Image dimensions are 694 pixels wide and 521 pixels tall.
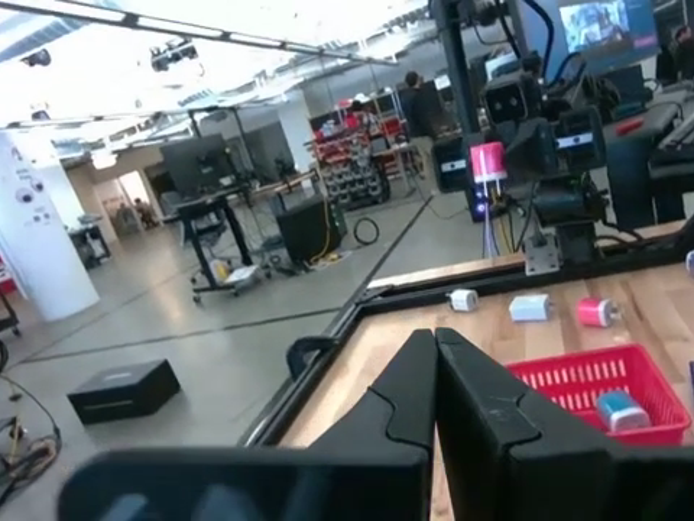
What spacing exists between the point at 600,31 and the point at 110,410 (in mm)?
2976

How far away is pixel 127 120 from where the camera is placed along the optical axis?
536.3 centimetres

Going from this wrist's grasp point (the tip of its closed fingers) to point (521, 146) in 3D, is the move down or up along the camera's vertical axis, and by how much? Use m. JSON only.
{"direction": "up", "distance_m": 0.133}

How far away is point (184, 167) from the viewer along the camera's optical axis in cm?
380.0

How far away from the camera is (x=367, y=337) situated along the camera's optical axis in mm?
721

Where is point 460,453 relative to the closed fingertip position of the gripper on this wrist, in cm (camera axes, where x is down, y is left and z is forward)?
(1.3, 0.1, -3.0)

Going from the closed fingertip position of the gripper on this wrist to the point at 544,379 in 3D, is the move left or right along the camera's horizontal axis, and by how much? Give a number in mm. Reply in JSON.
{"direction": "right", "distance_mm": 161}

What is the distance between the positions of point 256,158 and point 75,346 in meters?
2.56

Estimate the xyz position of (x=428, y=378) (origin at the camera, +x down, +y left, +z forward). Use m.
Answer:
(0.020, -0.014, 0.077)

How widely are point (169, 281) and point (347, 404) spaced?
16.996ft

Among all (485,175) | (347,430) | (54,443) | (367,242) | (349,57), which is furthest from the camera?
(349,57)

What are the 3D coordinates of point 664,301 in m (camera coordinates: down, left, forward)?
(0.050, -0.388, 0.534)

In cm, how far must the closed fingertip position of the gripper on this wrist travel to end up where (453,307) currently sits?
62.3

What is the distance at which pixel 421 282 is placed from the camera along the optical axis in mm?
831

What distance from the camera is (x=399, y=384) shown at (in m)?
0.07

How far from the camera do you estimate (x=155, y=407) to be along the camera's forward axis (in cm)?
273.3

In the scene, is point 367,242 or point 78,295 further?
point 78,295

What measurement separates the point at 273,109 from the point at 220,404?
12.219ft

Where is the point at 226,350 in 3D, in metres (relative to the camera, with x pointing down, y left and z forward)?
(0.600, 0.790, 3.184)

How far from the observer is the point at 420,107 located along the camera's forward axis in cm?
482.0

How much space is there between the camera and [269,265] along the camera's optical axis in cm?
449.7

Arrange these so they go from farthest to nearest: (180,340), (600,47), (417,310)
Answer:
1. (180,340)
2. (600,47)
3. (417,310)

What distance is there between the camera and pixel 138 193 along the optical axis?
5.67 m

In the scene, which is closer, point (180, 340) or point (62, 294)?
point (180, 340)

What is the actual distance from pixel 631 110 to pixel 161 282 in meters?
5.13

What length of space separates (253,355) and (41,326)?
3.79m

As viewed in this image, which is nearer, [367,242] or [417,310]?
[417,310]
